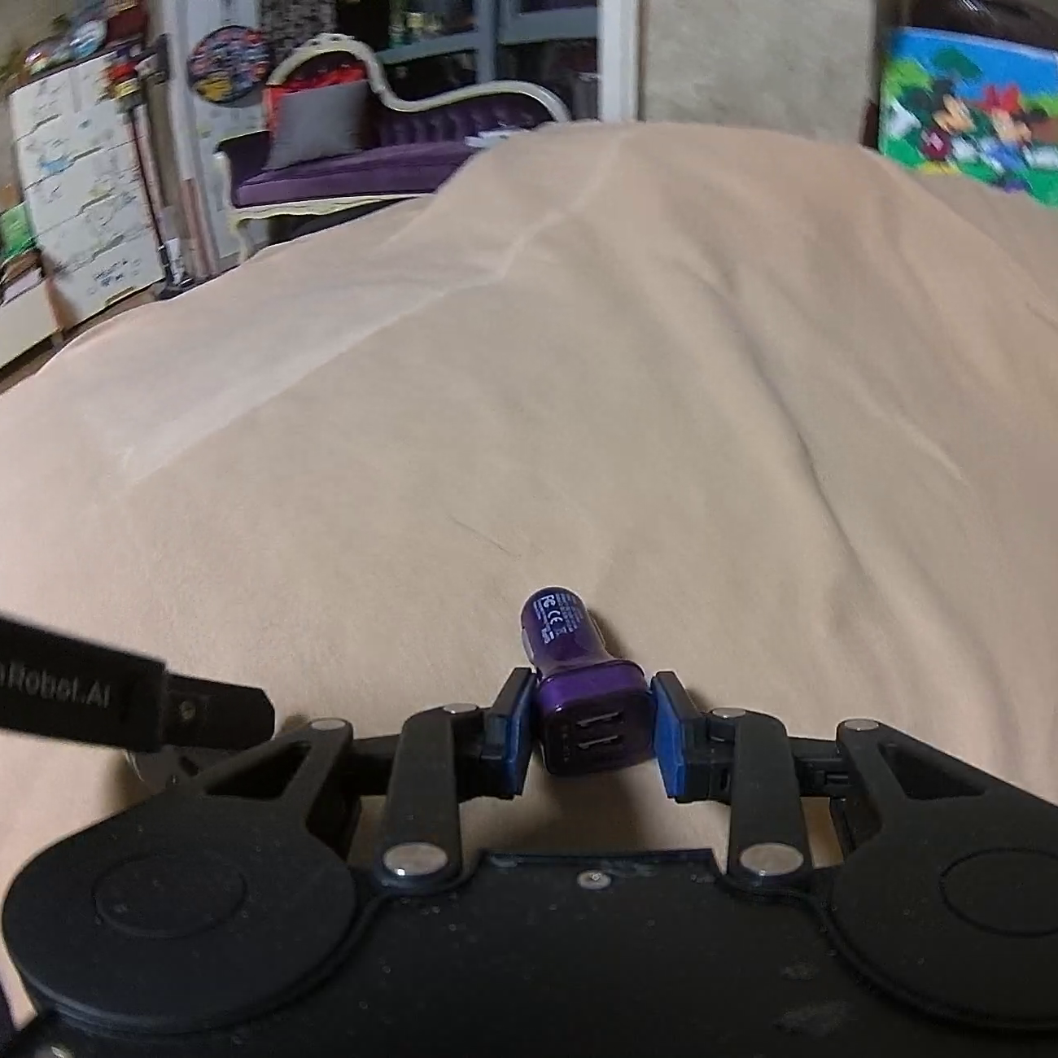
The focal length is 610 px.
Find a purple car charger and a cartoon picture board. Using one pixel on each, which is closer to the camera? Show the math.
Purple car charger: pixel (586, 701), depth: about 11.5 cm
Cartoon picture board: pixel (981, 115), depth: about 48.3 cm
Depths: 11.5 < 48.3
Closer to the camera: purple car charger
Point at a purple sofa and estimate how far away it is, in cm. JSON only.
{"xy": [386, 155], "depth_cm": 145.1}
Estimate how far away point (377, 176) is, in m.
1.404
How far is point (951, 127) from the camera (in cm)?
51.0
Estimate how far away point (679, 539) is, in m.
0.205
